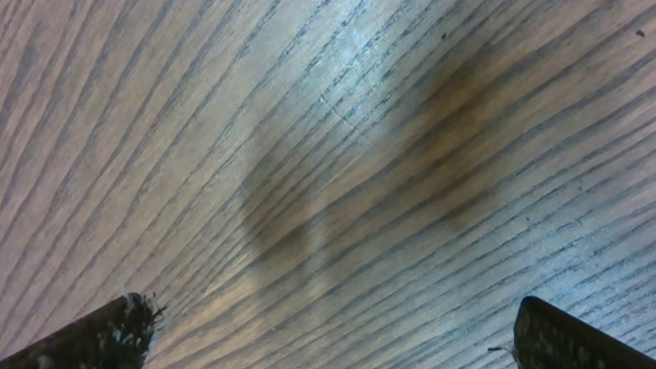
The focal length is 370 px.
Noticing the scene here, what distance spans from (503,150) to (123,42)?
0.452ft

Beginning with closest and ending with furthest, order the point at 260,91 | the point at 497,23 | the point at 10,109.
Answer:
the point at 497,23 → the point at 260,91 → the point at 10,109

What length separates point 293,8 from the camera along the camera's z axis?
0.384 feet

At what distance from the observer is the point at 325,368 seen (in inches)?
6.24

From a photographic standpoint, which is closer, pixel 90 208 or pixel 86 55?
pixel 86 55

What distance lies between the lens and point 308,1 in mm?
115

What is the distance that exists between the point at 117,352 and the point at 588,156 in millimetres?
137

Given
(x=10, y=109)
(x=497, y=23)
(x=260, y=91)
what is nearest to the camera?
(x=497, y=23)

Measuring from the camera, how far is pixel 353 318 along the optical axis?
14.8 cm

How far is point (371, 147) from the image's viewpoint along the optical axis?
125 mm

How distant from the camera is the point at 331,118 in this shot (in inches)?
4.92

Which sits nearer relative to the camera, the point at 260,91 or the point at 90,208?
the point at 260,91

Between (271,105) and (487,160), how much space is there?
0.075 m

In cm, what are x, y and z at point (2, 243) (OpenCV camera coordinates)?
(-15.7, 2.9, 18.2)

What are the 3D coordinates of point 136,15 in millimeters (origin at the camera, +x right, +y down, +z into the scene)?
(-67, -60, 130)

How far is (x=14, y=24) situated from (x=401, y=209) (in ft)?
0.536

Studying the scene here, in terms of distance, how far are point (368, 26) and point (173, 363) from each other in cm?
17.4

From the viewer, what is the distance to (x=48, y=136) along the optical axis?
6.13 inches

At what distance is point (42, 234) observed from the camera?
0.174 m

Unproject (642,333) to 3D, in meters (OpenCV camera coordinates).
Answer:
(0.107, 0.051, 0.122)

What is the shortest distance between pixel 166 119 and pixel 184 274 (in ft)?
0.218

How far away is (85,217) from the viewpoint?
0.164m

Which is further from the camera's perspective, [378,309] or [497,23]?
[378,309]
